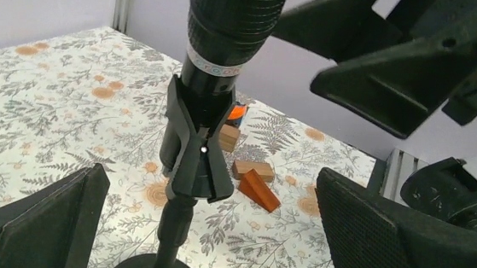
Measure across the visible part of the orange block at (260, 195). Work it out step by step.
True span ≈ 6.5 cm
Edges: (243, 174), (272, 211)
Span in the image = sqrt((272 - 243)^2 + (211 - 174)^2) = 47 px
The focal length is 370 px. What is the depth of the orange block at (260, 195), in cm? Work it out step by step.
Depth = focal length * true span / span in the image = 370 * 6.5 / 47 = 51.2 cm
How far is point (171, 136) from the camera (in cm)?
24.9
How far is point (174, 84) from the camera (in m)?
0.225
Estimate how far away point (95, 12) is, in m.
0.893
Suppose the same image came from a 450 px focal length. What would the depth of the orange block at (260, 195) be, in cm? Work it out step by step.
Depth = focal length * true span / span in the image = 450 * 6.5 / 47 = 62.2 cm
